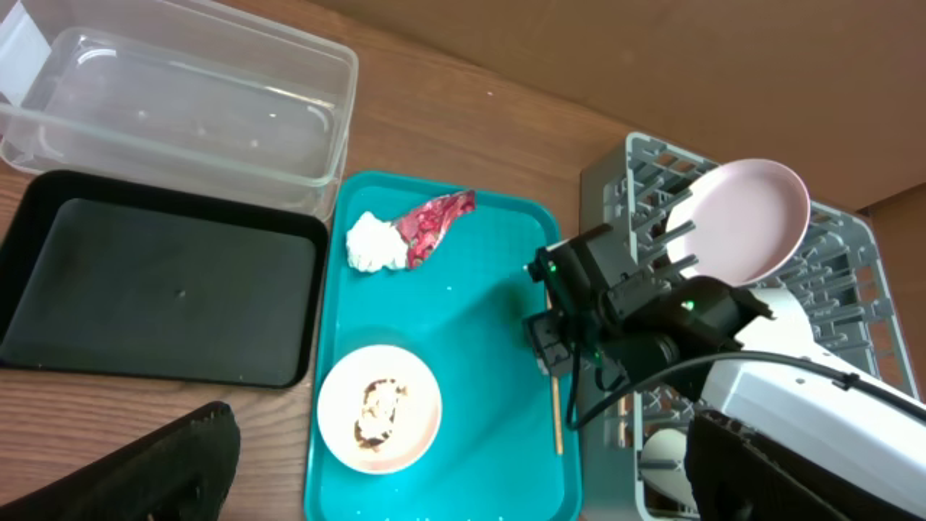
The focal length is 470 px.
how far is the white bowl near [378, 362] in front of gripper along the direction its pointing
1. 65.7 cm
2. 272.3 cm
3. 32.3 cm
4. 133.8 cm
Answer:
3. 32.3 cm
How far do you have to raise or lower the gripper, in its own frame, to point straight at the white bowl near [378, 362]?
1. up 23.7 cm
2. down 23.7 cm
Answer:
2. down 23.7 cm
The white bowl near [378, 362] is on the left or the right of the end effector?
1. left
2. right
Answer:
1. left
